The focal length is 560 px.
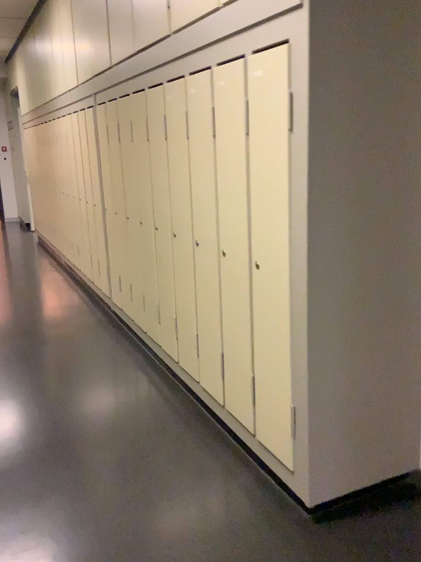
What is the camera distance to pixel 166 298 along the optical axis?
11.0ft

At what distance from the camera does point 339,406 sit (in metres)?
2.09

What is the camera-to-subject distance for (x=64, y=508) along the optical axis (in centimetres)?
230

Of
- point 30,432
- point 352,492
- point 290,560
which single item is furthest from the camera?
point 30,432

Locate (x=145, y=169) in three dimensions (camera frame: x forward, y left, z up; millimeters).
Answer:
(3399, 397, 681)

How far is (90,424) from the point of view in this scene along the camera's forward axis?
2982 mm

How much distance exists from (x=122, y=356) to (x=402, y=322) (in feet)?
7.61

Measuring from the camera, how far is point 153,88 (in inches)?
124

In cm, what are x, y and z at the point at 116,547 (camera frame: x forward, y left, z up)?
(207, 34, -97)

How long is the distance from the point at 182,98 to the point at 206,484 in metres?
1.82

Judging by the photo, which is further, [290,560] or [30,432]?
[30,432]

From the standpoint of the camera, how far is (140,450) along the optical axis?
2.71 meters

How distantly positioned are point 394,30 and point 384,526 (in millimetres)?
1801

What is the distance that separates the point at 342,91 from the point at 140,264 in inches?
87.5

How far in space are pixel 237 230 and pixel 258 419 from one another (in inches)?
31.9

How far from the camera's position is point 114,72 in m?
3.65

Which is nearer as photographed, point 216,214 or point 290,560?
point 290,560

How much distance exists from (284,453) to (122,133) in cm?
251

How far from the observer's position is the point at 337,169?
1.87 metres

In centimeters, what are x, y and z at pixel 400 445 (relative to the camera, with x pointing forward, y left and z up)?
(230, -78, -68)

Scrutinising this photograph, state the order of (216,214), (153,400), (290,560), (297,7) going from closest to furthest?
(297,7) → (290,560) → (216,214) → (153,400)

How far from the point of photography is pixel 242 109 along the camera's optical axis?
216cm

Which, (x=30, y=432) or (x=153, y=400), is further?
(x=153, y=400)
